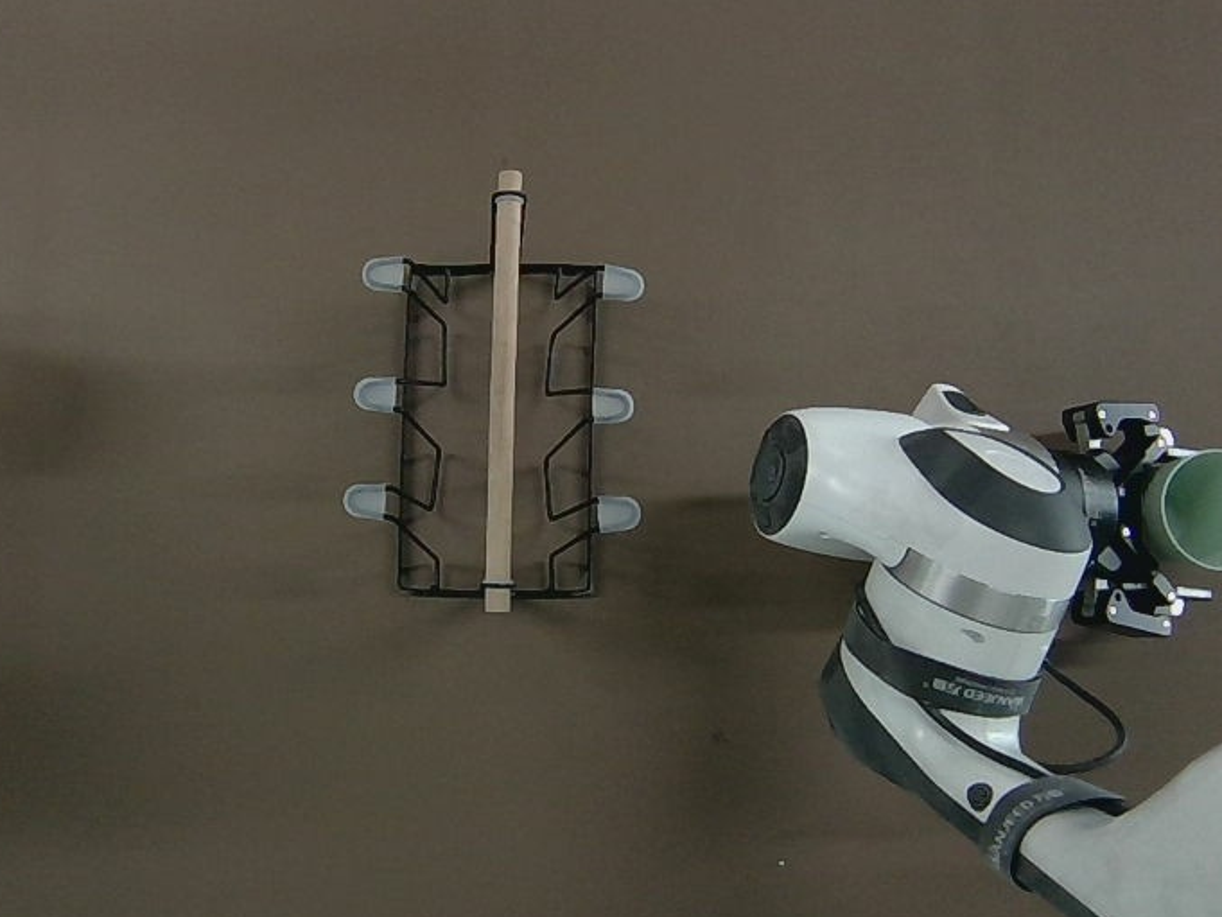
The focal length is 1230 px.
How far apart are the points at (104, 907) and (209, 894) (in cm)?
7.1
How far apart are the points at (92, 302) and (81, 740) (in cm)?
30.4
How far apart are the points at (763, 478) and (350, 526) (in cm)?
29.5
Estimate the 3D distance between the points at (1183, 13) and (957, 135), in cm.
18.8
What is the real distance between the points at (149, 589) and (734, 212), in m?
0.489
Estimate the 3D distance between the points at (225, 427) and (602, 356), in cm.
26.8
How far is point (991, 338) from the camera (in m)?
0.866
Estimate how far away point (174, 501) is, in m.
0.852
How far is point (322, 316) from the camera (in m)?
0.870
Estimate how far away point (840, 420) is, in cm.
68.0
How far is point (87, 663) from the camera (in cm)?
84.2
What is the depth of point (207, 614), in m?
0.842
